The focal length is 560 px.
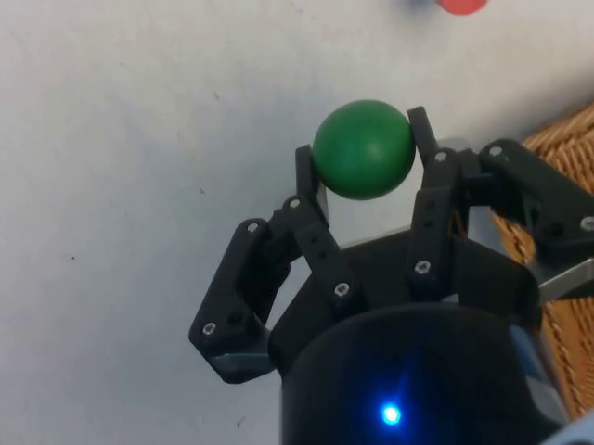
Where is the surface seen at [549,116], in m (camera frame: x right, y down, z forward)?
(0.165, -0.077, 0.375)

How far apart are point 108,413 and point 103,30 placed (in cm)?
34.0

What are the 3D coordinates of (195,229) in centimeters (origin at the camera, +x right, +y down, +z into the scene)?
(-7.6, -0.2, 41.2)

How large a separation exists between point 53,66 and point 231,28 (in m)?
0.11

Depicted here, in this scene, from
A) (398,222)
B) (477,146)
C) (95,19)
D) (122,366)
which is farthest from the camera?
(122,366)

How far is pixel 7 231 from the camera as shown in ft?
1.33

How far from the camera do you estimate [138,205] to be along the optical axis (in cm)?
39.9

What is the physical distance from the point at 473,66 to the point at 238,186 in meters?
0.17

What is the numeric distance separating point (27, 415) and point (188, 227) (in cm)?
25.6

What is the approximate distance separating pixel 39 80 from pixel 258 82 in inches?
5.25

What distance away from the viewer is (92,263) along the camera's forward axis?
1.393ft

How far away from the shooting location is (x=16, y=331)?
457 mm

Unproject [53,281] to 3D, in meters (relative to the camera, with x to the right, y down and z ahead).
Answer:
(-0.186, 0.037, 0.432)

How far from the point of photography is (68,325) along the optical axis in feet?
1.50

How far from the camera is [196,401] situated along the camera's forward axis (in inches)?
20.11

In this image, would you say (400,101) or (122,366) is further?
(122,366)

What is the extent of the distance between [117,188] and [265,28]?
0.491 feet

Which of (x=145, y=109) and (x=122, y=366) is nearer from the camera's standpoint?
(x=145, y=109)

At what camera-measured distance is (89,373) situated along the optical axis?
0.49 m

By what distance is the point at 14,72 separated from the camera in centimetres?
34.5

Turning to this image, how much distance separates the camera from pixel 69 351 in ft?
1.55

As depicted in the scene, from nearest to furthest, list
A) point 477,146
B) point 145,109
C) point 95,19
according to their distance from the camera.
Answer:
1. point 95,19
2. point 145,109
3. point 477,146

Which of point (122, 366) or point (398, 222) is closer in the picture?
point (398, 222)
